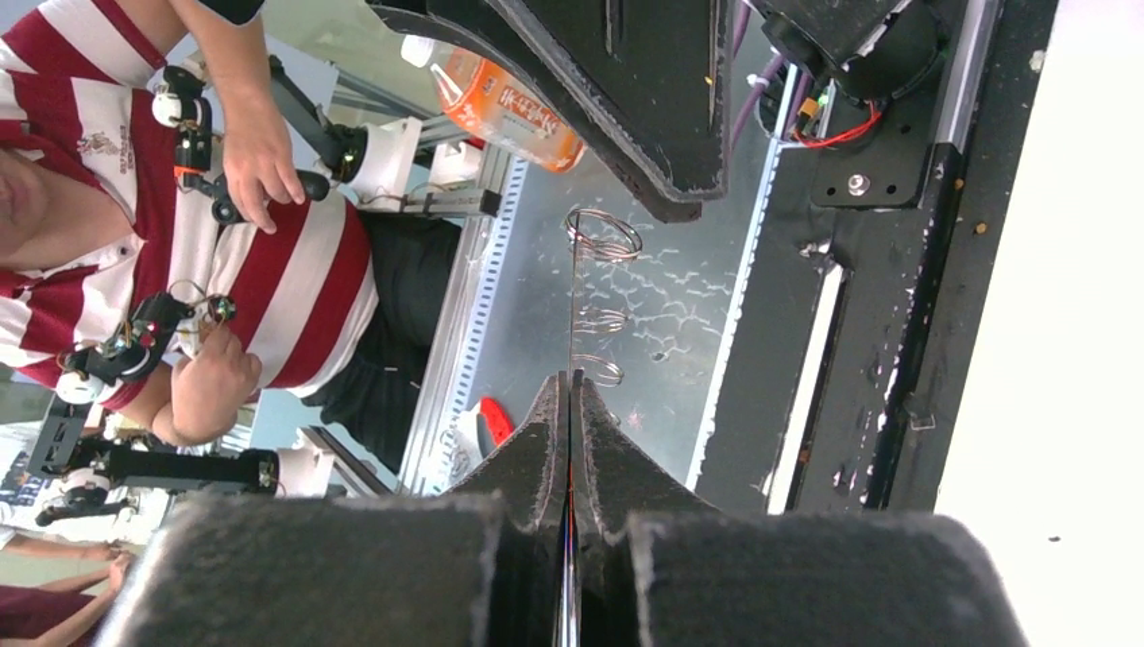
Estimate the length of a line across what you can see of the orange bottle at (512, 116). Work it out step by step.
True span ≈ 19.8 cm
Endpoints: (402, 50), (580, 157)
Span in the image = √((580 - 402)² + (157 - 50)²) = 208 px
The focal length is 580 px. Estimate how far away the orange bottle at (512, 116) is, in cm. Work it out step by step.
Depth = focal length · true span / span in the image = 580 · 19.8 / 208 = 55.2 cm
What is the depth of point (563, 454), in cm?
9.3
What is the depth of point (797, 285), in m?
0.41
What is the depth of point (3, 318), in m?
0.78
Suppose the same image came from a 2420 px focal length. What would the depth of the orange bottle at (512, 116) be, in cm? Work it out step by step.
Depth = focal length · true span / span in the image = 2420 · 19.8 / 208 = 230.4 cm
